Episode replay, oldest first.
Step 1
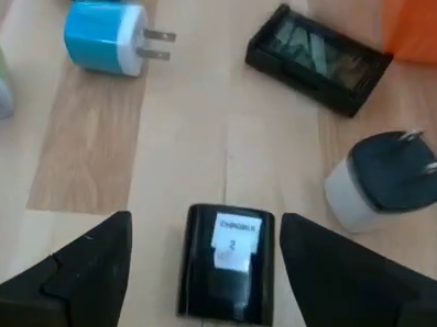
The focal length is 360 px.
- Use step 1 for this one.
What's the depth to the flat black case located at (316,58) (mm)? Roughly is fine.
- 182mm.
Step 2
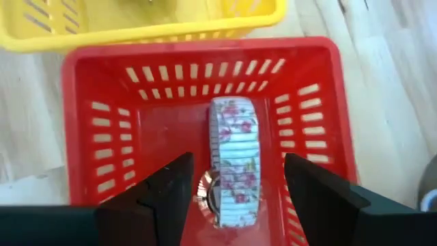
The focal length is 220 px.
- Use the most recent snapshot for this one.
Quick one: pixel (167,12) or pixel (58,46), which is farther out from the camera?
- Pixel (167,12).
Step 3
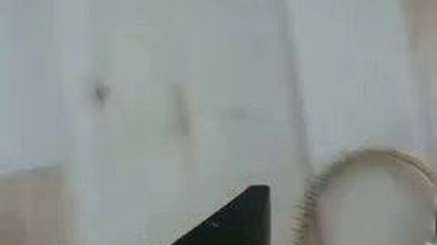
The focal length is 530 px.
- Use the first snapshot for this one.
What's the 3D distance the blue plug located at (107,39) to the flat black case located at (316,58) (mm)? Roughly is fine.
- 101mm.
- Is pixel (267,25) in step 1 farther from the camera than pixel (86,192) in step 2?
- Yes.
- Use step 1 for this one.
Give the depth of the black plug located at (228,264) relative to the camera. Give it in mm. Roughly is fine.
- 121mm.
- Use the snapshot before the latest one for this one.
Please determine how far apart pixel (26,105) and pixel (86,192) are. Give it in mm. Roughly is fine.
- 88mm.
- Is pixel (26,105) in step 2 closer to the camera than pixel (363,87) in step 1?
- Yes.
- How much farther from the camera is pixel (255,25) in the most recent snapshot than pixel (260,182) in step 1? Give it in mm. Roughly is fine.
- 41mm.
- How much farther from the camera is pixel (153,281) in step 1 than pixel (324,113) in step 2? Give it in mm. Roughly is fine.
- 40mm.
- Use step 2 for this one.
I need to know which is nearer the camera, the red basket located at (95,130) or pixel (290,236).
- The red basket located at (95,130).
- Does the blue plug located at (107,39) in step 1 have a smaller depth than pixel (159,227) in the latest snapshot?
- Yes.
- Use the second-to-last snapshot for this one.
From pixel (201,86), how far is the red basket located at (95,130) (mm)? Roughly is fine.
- 56mm.
